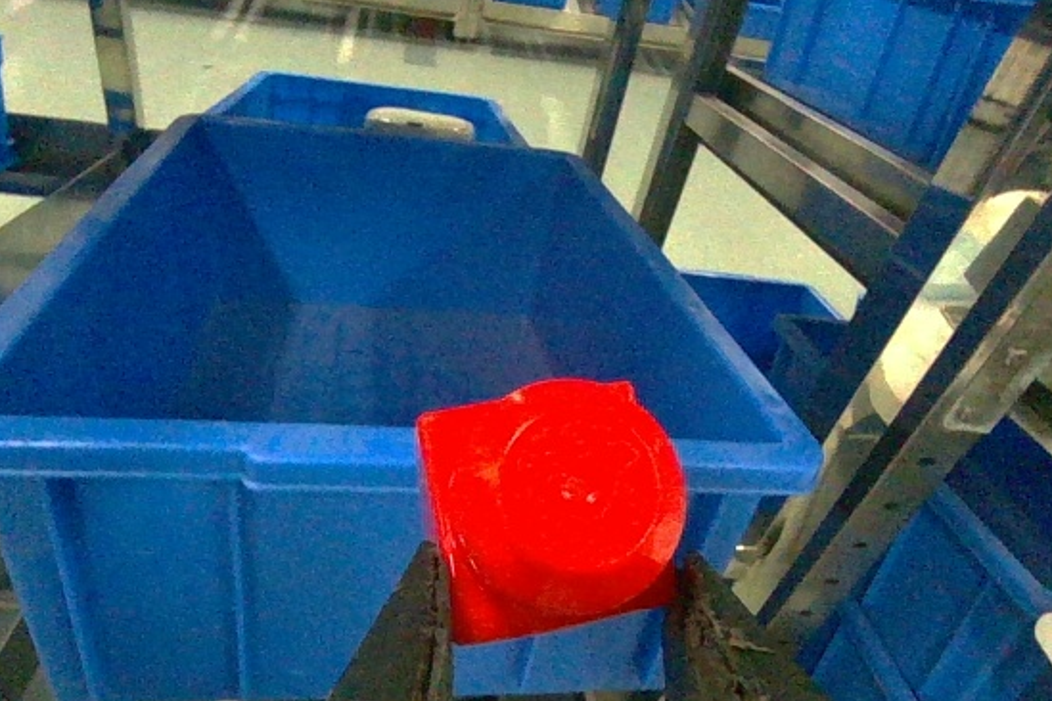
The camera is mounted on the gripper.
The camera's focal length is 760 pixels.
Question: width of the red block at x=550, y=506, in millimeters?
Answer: about 31 millimeters

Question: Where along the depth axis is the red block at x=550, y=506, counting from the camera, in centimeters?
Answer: about 8.8 centimeters

